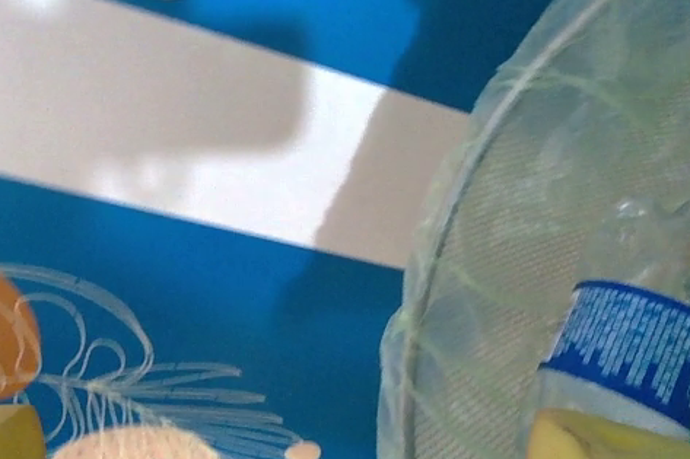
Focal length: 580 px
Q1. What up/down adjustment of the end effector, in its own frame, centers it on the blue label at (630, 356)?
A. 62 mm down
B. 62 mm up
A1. A.

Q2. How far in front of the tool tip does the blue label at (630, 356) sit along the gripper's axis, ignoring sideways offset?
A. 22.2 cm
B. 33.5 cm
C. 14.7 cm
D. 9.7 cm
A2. D.

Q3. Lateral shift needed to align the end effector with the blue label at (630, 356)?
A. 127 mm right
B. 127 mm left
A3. A.

